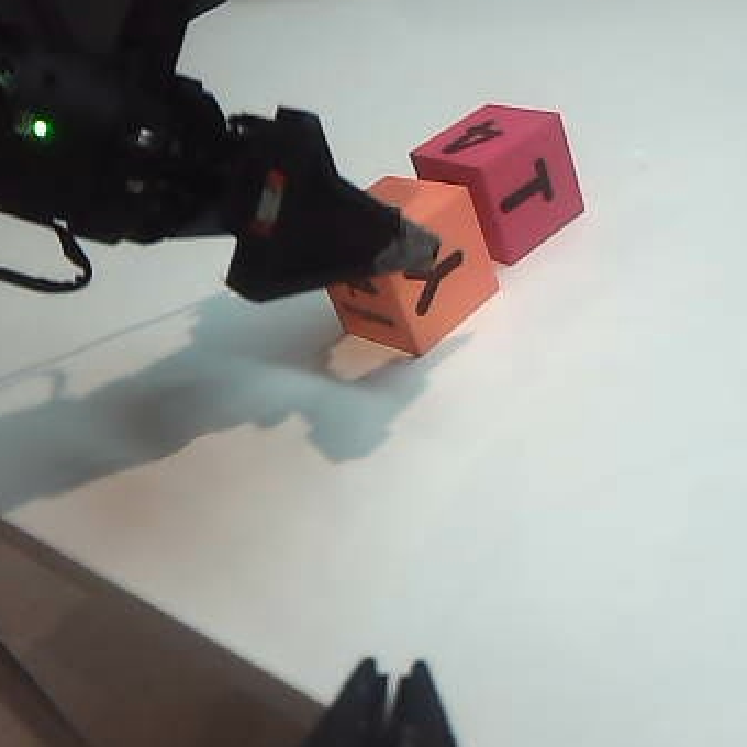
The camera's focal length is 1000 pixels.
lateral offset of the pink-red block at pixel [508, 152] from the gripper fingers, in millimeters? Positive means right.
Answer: 10
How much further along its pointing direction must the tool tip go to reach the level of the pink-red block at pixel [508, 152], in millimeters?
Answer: 334
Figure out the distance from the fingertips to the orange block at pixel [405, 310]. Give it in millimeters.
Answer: 294
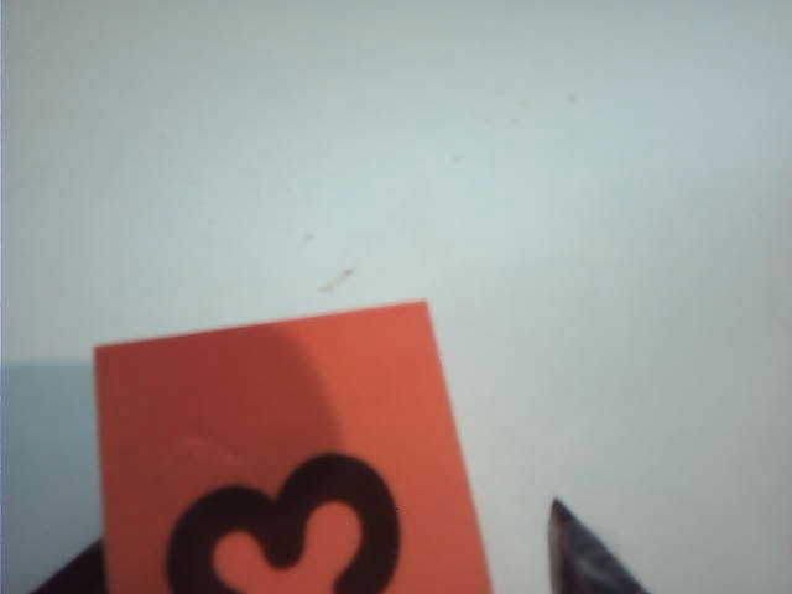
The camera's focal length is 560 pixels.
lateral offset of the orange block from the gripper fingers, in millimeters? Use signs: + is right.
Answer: -9
